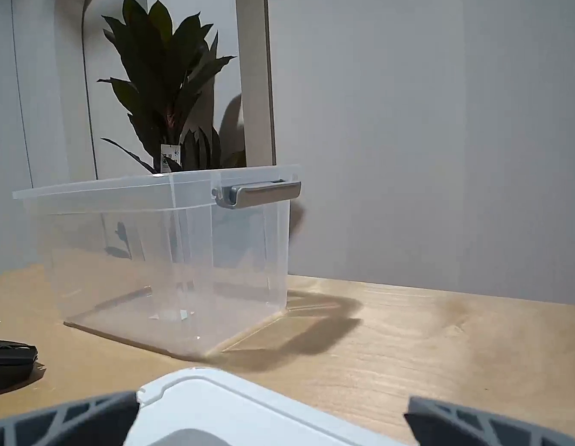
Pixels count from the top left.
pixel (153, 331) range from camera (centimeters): 37.4
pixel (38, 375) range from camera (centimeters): 33.9
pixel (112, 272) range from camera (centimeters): 38.4
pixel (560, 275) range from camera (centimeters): 116.7
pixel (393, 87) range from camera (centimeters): 153.1
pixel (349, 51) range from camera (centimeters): 160.5
